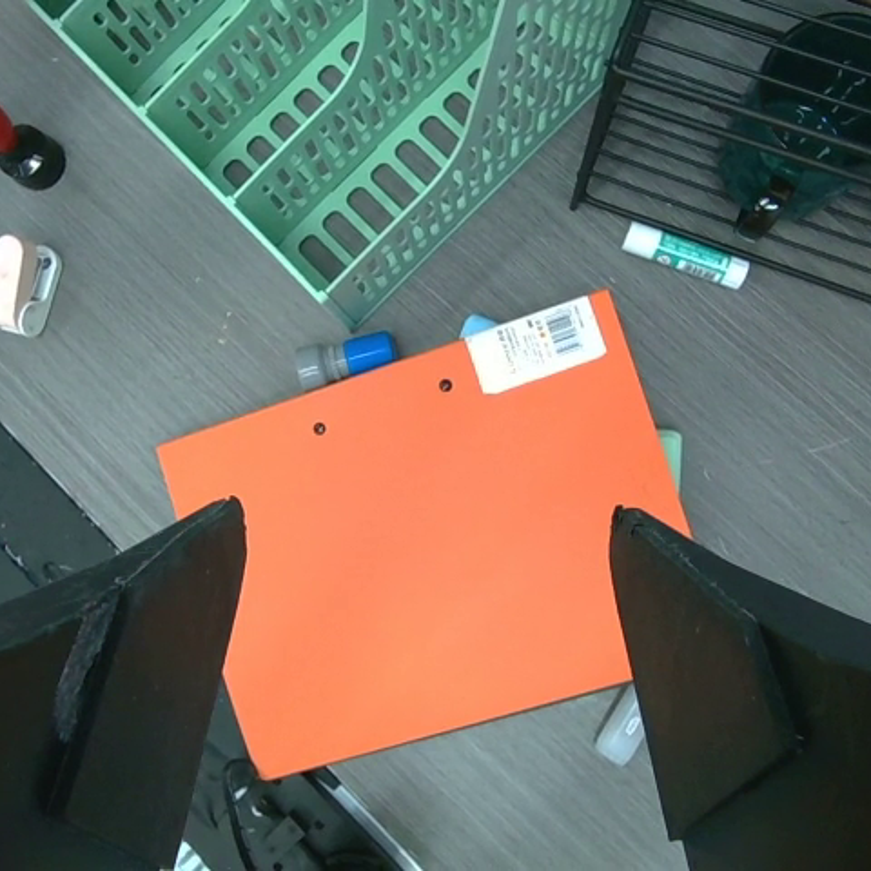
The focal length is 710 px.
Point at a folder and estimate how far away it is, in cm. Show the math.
Pixel: (429, 498)
Edge pixels: (378, 371), (494, 717)
Apparent size = sqrt((494 - 378)^2 + (717 - 371)^2) = 365 px
Real size: about 23.1 cm
Distance from the camera = focal length * real size / apparent size = 710 * 23.1 / 365 = 44.9 cm
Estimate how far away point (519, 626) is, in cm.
44.3
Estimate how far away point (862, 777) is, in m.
0.061
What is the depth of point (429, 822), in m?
0.470
